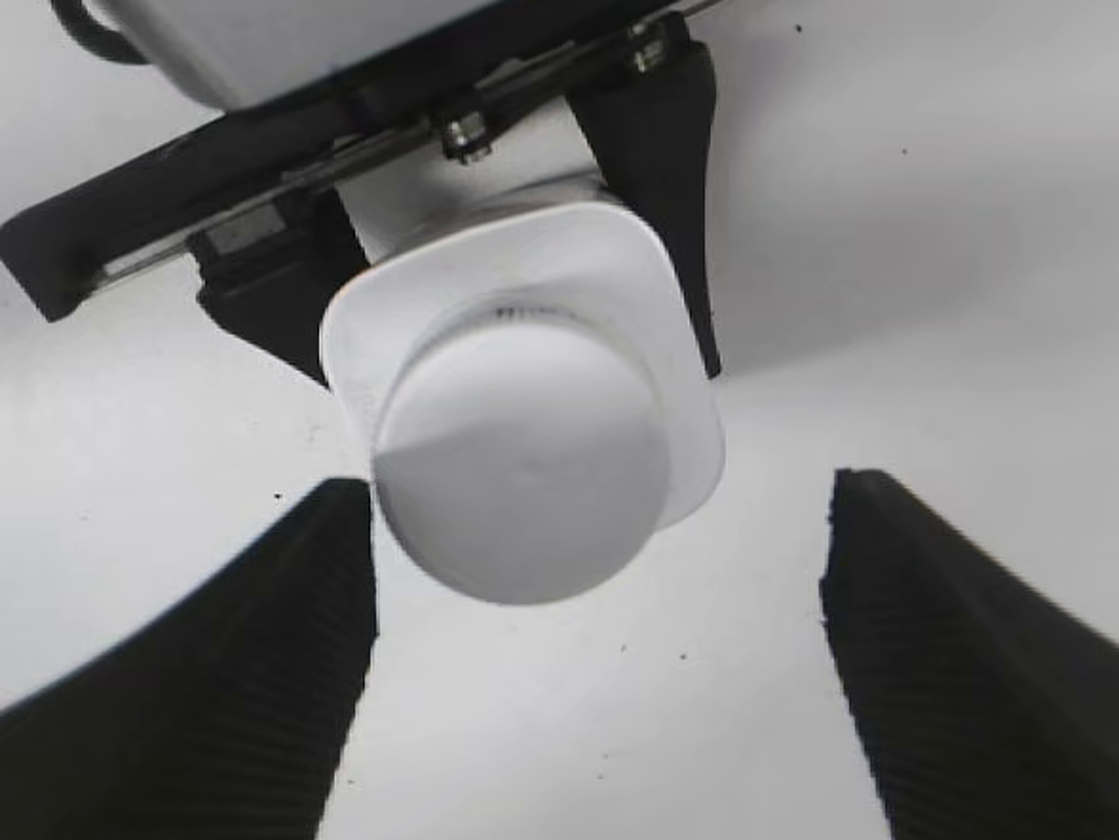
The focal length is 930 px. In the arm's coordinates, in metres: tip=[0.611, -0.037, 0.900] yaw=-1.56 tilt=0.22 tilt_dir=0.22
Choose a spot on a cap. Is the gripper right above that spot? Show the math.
Cap: pixel (525, 472)
Going straight down, the gripper lands at: (603, 539)
Offset right in the image ≈ -0.010 m
Offset up in the image ≈ 0.009 m
Image right, in the arm's axes = (cos(yaw), sin(yaw)) = (cos(-1.56), sin(-1.56)) = (0.011, -1.000)
Image up, in the arm's axes = (-sin(yaw), cos(yaw)) = (1.000, 0.011)
Move = offset right * image right + offset up * image up = -0.010 * (0.011, -1.000) + 0.009 * (1.000, 0.011) = (0.009, 0.010) m
Goal = tip + move = (0.611, -0.037) + (0.009, 0.010) = (0.620, -0.027) m
Distance to move = sqrt(0.009^2 + 0.010^2) = 0.013 m
Lined up (within 0.02 m)? 0.013 < 0.02, so yes
